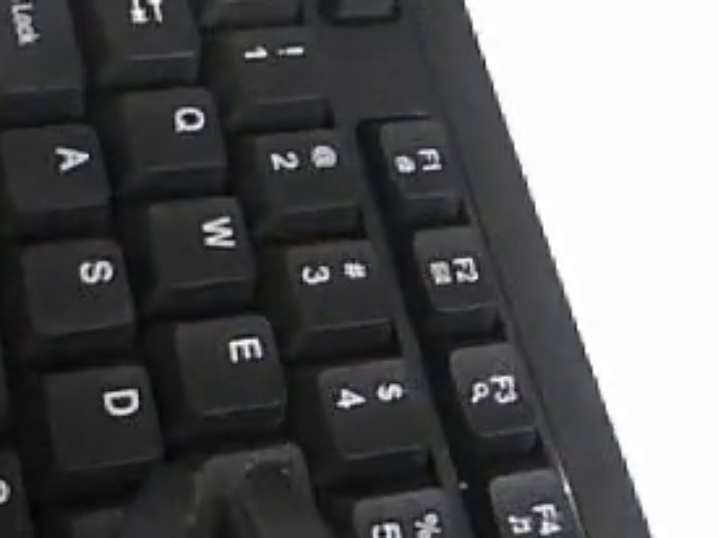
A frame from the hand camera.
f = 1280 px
How far back from the lens is the spot at [228, 335]? Use cm. 17.6 cm
Say the depth of the spot at [191, 398]. Use cm. 17.0 cm
Tell me if the spot at [588, 497] is nearer to the camera than 11 cm. No
Which one is closer to the lens, the spot at [680, 267] or the spot at [353, 124], in this image? The spot at [353, 124]
Please determine how far apart the spot at [353, 124] and the spot at [703, 249] are. Use cm. 7.6 cm
What's the z-distance of the spot at [32, 126] from the camera? Use cm. 18.2 cm
